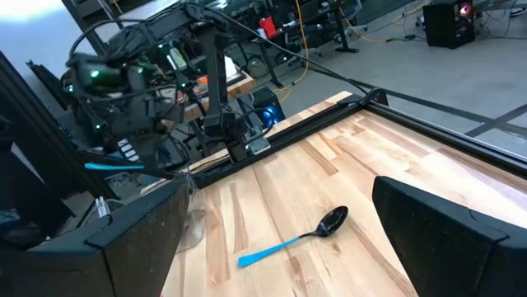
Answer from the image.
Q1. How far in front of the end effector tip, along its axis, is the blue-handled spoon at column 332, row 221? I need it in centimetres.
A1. 26.9 cm

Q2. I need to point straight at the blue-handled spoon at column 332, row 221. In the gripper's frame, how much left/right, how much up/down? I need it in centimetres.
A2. right by 10.4 cm / down by 20.6 cm

